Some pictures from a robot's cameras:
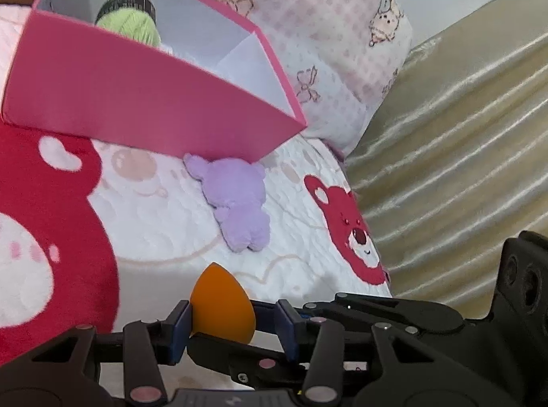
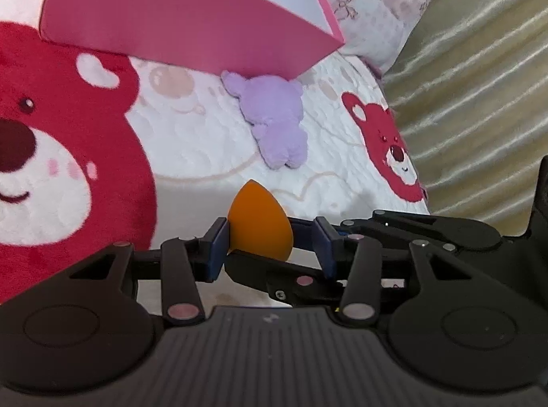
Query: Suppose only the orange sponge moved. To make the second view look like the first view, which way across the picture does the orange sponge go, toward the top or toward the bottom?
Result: toward the bottom
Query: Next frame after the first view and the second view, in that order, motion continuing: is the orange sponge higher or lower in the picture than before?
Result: higher
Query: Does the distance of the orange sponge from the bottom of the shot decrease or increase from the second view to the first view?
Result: decrease
